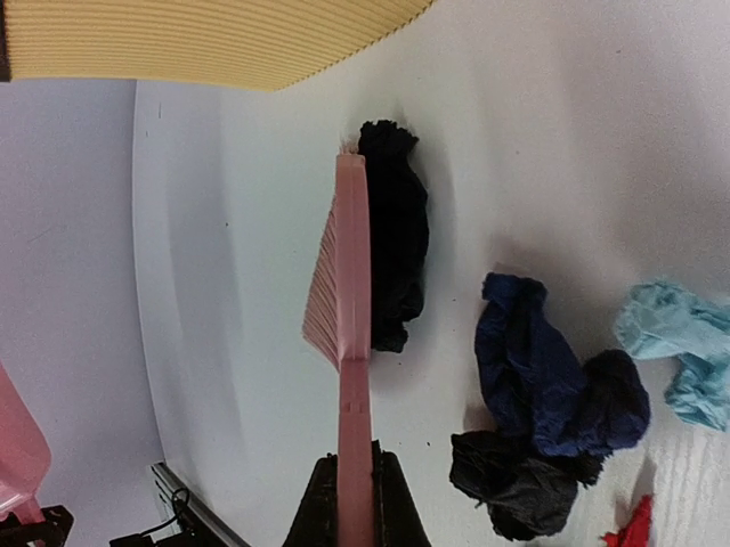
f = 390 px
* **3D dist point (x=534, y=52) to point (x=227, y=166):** 244 mm
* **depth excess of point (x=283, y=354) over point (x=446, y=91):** 101 mm
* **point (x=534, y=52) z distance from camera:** 125 mm
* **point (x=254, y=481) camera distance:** 313 mm
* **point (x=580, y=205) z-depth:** 121 mm
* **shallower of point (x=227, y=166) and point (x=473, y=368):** point (x=473, y=368)
